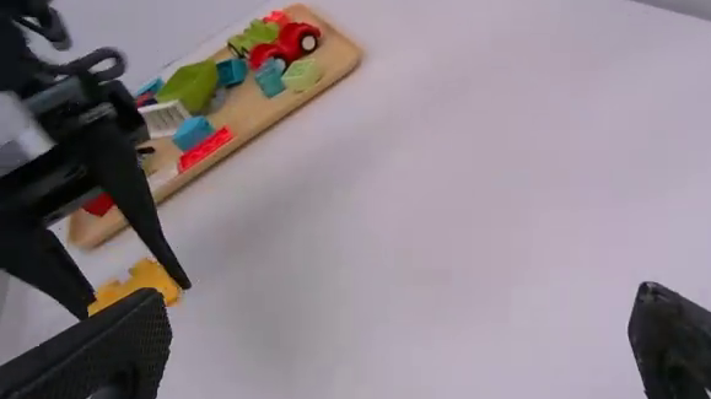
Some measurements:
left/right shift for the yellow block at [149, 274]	Left 4.4 inches.
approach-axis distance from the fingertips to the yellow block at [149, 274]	3.7 inches.
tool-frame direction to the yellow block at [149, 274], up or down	Down.
